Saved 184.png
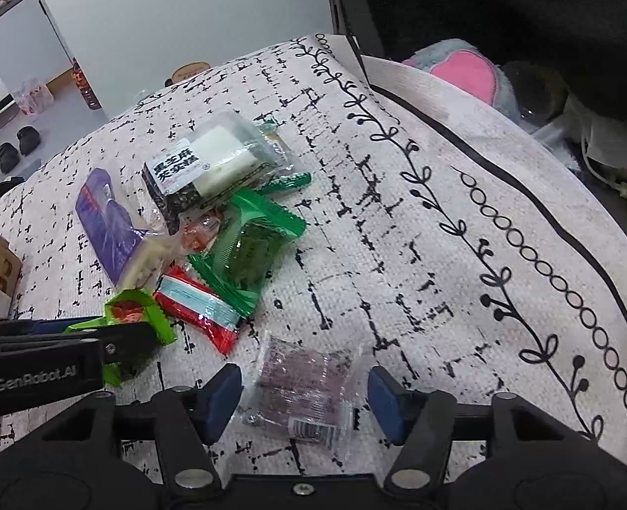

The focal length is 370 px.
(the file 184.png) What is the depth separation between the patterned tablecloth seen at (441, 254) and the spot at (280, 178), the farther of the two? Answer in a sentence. Along the viewing axis, the spot at (280, 178) lies beyond the patterned tablecloth seen at (441, 254) by 5.7 cm.
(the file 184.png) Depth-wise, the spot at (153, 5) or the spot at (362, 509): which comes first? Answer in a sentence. Weighing the spot at (153, 5) against the spot at (362, 509) for camera distance, the nearer is the spot at (362, 509).
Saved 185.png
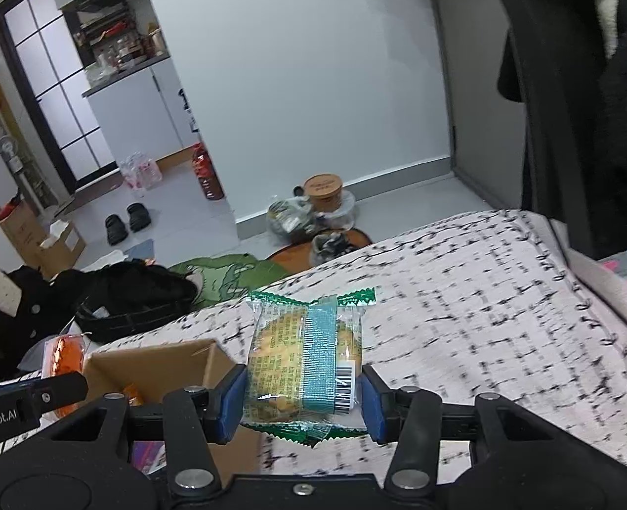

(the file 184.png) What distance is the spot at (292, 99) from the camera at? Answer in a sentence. The z-distance from the camera to the spot at (292, 99) is 28.9 cm.
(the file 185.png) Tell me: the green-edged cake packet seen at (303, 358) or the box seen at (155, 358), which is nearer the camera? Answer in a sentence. Of the box seen at (155, 358) and the green-edged cake packet seen at (303, 358), the one nearer the lens is the green-edged cake packet.
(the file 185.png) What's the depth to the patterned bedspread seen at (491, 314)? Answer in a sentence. The range from the camera to the patterned bedspread seen at (491, 314) is 32.9 cm.
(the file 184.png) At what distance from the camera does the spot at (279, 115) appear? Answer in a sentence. The spot at (279, 115) has a depth from the camera of 28.5 cm.
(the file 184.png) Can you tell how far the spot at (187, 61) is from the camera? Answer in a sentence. The spot at (187, 61) lies at roughly 115.1 cm from the camera.
